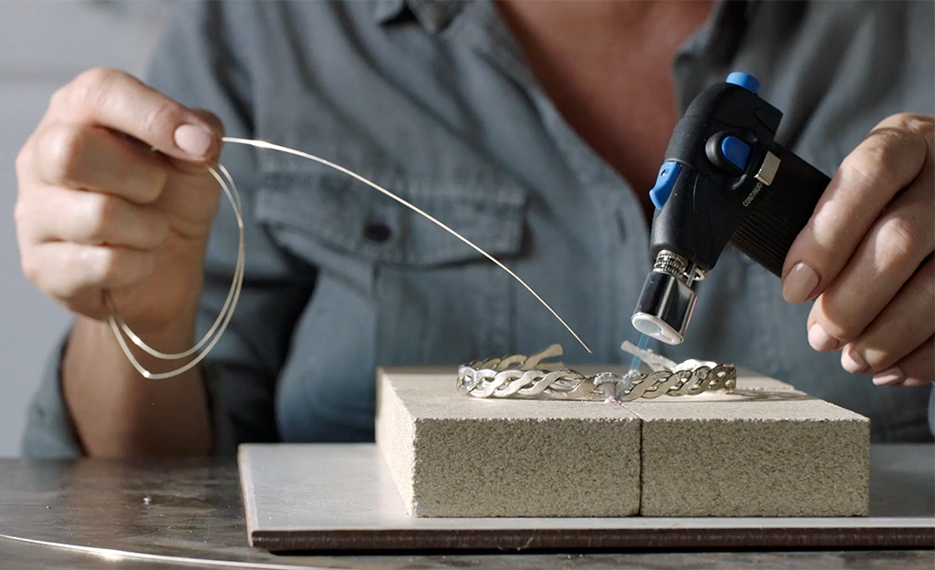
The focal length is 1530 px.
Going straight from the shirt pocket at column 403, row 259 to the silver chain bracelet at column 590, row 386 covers 19.9 centimeters.
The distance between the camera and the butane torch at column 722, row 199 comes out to 39.6 centimeters.
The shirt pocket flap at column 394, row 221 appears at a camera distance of 58.5 centimeters.
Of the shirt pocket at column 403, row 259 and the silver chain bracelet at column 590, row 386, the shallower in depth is the silver chain bracelet.
